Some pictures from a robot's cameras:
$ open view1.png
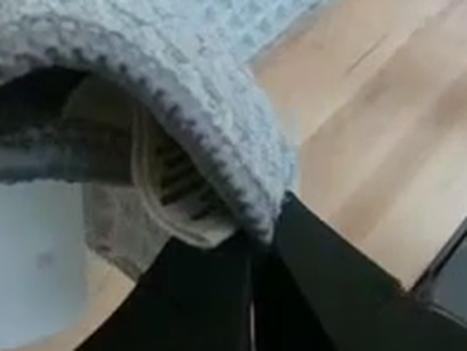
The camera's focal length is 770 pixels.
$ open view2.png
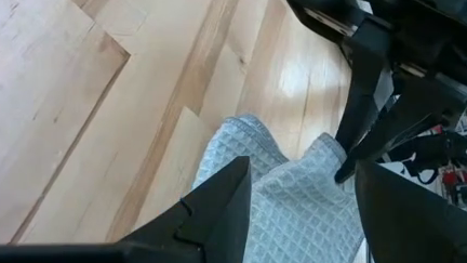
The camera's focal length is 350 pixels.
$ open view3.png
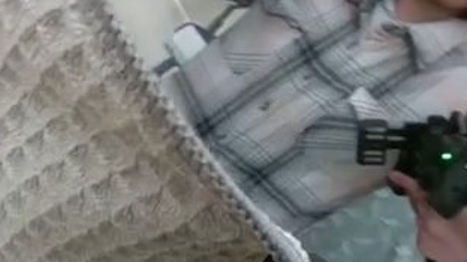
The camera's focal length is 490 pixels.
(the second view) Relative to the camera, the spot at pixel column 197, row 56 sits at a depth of 23.9 centimetres.
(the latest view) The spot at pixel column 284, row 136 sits 75.0 centimetres from the camera.
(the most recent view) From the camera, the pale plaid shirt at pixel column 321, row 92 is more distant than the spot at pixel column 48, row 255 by 62.7 centimetres.
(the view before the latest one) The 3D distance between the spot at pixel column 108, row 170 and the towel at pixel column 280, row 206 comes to 9.3 centimetres.
